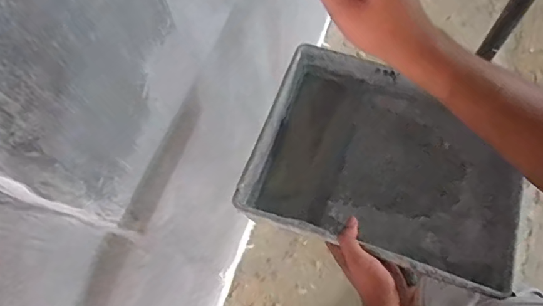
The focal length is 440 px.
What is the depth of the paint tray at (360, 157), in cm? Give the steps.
Edges: (264, 122), (520, 210)
True size ≈ 38.7 cm
Size in the image = sqrt((520 - 264)^2 + (210 - 122)^2) = 271 px
Distance from the camera = focal length * true size / size in the image = 440 * 38.7 / 271 = 62.8 cm
